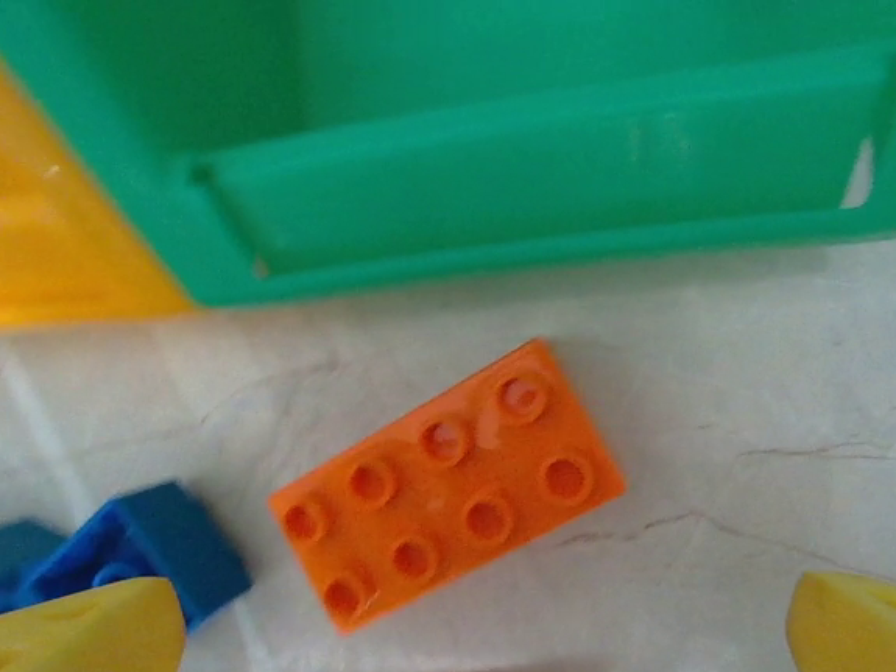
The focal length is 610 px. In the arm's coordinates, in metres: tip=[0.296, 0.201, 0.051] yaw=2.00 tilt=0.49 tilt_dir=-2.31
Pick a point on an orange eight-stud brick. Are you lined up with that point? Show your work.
Orange eight-stud brick: pixel (449, 481)
Going straight down, the gripper lands at: (503, 568)
Offset right in the image ≈ -0.009 m
Offset up in the image ≈ 0.016 m
Image right, in the arm's axes = (cos(yaw), sin(yaw)) = (cos(2.00), sin(2.00)) = (-0.416, 0.909)
Image up, in the arm's axes = (-sin(yaw), cos(yaw)) = (-0.909, -0.416)
Move = offset right · image right + offset up · image up = -0.009 · (-0.416, 0.909) + 0.016 · (-0.909, -0.416) = (-0.011, -0.015) m
Goal = tip + move = (0.296, 0.201) + (-0.011, -0.015) = (0.285, 0.186) m
Distance to move = √((-0.011)² + (-0.015)²) = 0.019 m
Lined up (within 0.02 m)? 0.019 < 0.02, so yes
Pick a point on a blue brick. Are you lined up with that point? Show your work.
Blue brick: pixel (137, 546)
Going straight down, the gripper lands at: (503, 568)
Offset right in the image ≈ -0.077 m
Offset up in the image ≈ 0.001 m
Image right, in the arm's axes = (cos(yaw), sin(yaw)) = (cos(2.00), sin(2.00)) = (-0.416, 0.909)
Image up, in the arm's axes = (-sin(yaw), cos(yaw)) = (-0.909, -0.416)
Move = offset right · image right + offset up · image up = -0.077 · (-0.416, 0.909) + 0.001 · (-0.909, -0.416) = (0.031, -0.070) m
Goal = tip + move = (0.296, 0.201) + (0.031, -0.070) = (0.327, 0.131) m
Distance to move = √(0.031² + (-0.070)²) = 0.077 m
Lined up (within 0.02 m)? 0.077 ≥ 0.02, so no
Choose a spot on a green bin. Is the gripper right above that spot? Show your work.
Green bin: pixel (527, 141)
Going straight down, the gripper lands at: (503, 568)
Offset right in the image ≈ 0.009 m
Offset up in the image ≈ 0.067 m
Image right, in the arm's axes = (cos(yaw), sin(yaw)) = (cos(2.00), sin(2.00)) = (-0.416, 0.909)
Image up, in the arm's axes = (-sin(yaw), cos(yaw)) = (-0.909, -0.416)
Move = offset right · image right + offset up · image up = 0.009 · (-0.416, 0.909) + 0.067 · (-0.909, -0.416) = (-0.065, -0.020) m
Goal = tip + move = (0.296, 0.201) + (-0.065, -0.020) = (0.231, 0.181) m
Distance to move = √((-0.065)² + (-0.020)²) = 0.068 m
Lined up (within 0.02 m)? 0.068 ≥ 0.02, so no
